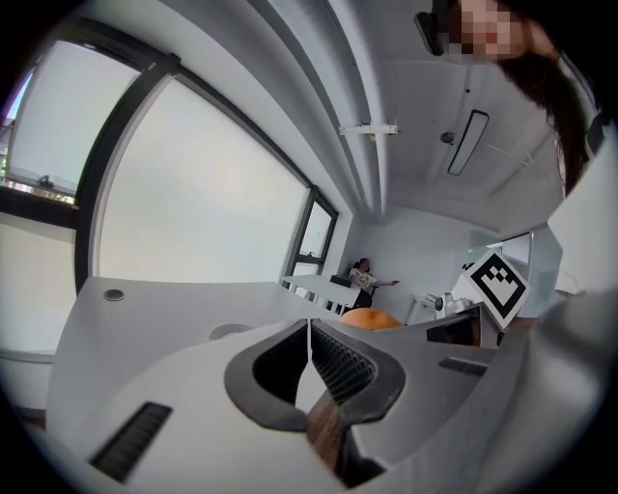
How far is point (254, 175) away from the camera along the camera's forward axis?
3.397ft

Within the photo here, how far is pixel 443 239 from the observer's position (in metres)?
2.35

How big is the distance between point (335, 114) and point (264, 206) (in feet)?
3.11

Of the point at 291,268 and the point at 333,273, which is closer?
the point at 291,268

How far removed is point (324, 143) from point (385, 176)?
718mm

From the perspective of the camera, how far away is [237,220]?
1023 mm

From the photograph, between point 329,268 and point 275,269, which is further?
point 329,268

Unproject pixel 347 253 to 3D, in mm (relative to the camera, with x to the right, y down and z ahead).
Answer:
(688, 105, 2561)

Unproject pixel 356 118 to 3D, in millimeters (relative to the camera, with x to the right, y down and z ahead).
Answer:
(336, -908, 795)

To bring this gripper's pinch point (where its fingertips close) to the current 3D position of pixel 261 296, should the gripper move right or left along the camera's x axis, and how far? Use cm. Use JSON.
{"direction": "left", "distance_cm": 23.0}

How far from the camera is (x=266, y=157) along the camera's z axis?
107.1 cm

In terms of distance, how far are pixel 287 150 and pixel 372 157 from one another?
832mm

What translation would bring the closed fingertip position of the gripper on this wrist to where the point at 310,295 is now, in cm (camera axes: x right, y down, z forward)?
(1.7, 68.4, 204.5)

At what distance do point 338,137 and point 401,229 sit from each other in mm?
2471

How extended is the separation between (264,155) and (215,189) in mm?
499

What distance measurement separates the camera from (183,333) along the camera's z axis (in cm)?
25.3

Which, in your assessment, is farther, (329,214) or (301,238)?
(329,214)

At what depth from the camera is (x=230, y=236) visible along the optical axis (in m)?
1.00

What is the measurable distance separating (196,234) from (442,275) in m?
3.73

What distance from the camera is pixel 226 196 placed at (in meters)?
0.90

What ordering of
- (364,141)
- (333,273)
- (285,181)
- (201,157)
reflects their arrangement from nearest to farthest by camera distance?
(201,157) → (364,141) → (285,181) → (333,273)

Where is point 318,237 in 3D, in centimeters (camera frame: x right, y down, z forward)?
(14.1, -14.5, 217.8)

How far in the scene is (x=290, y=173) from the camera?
1.36 meters

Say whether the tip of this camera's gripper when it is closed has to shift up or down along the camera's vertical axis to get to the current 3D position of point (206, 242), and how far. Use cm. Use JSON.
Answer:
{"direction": "up", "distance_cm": 8.5}

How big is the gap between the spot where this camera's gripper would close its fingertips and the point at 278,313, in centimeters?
49.9

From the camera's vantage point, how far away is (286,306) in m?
0.63

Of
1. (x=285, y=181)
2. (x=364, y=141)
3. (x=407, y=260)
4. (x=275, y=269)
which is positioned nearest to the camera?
(x=364, y=141)
